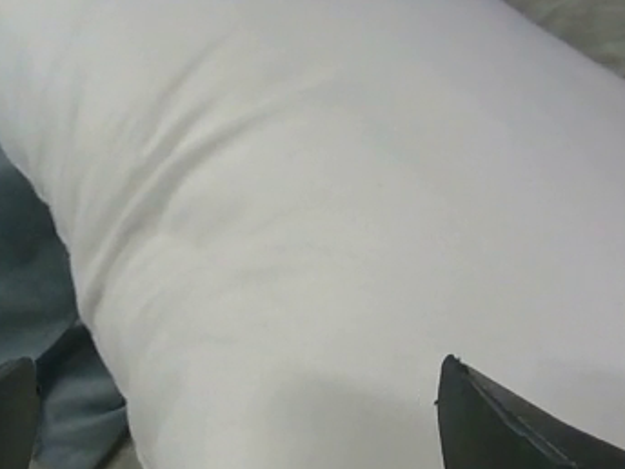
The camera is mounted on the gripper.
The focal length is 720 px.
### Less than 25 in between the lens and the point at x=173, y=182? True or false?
true

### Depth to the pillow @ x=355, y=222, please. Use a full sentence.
The image puts the pillow @ x=355, y=222 at a depth of 9 in.

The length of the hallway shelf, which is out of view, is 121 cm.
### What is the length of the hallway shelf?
121 cm

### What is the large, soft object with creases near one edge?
A white pillow

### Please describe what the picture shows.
The picture shows a close view of a white pillow with creased fabric, a dark blue-grey cloth at the left, and dark gripper fingers at the lower edge.

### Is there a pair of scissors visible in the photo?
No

